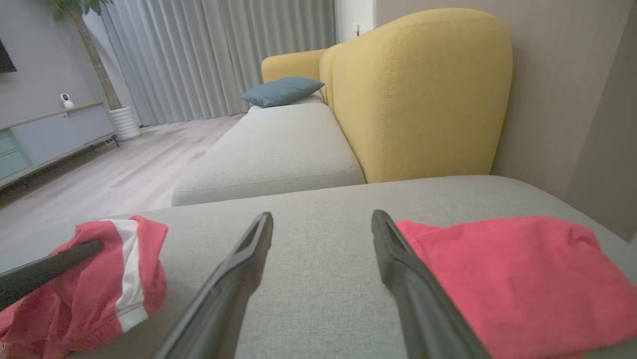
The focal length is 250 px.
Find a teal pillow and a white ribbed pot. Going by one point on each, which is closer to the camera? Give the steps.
Teal pillow: pixel (281, 91), depth ≈ 164.1 cm
White ribbed pot: pixel (127, 128), depth ≈ 290.9 cm
Depths: 164.1 < 290.9
Closer: teal pillow
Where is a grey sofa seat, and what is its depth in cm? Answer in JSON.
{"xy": [321, 313], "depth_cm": 25.0}
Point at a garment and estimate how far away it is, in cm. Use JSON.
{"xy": [543, 294], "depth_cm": 20.6}
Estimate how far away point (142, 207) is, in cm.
134.9
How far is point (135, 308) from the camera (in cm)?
19.8
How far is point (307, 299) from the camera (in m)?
0.265
